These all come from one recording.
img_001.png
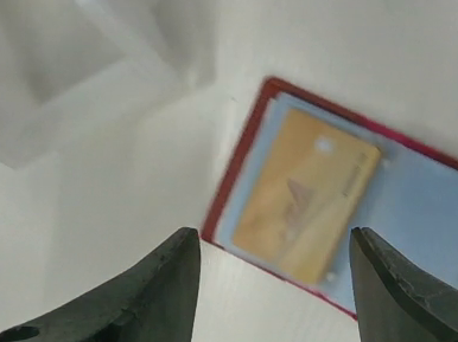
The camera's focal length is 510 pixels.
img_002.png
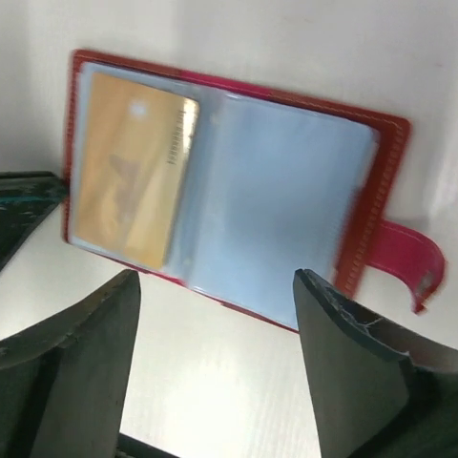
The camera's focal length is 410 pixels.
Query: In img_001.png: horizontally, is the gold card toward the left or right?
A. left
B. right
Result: B
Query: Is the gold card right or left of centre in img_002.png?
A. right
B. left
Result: B
